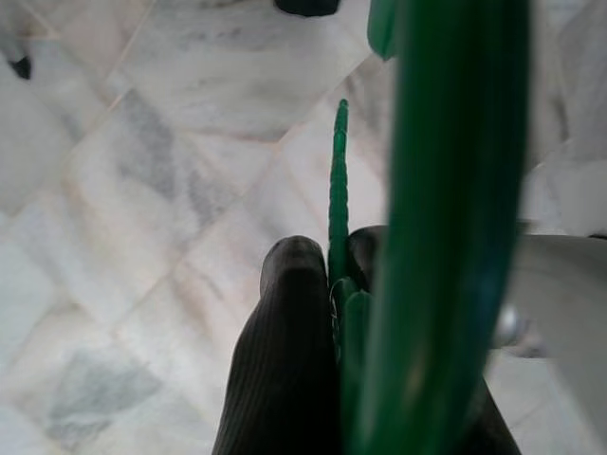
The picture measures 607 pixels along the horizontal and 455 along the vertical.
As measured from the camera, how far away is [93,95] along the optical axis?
0.666 meters

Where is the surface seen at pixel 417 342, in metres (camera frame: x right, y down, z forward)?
(0.022, 0.023, 0.079)

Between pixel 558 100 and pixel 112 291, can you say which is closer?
pixel 558 100

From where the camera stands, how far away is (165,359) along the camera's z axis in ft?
2.367

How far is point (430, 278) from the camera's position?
0.295 feet

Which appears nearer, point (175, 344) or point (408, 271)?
point (408, 271)

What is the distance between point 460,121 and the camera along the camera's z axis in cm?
12.3

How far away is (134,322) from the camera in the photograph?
71.8cm

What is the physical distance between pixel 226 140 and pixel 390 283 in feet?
1.998

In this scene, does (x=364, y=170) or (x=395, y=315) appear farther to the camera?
(x=364, y=170)

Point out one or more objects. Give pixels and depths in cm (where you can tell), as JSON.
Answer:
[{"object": "green hanger", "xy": [446, 218]}, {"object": "marble floor", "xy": [143, 143], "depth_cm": 66.8}]

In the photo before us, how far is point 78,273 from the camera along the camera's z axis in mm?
717

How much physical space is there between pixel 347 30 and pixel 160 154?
0.374 m

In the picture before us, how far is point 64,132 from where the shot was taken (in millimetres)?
682

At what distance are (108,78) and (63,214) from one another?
0.855 ft

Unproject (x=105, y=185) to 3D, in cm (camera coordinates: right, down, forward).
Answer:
(-36.3, -7.7, 68.6)

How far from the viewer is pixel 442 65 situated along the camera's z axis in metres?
0.123

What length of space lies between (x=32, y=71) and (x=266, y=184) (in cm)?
46.1
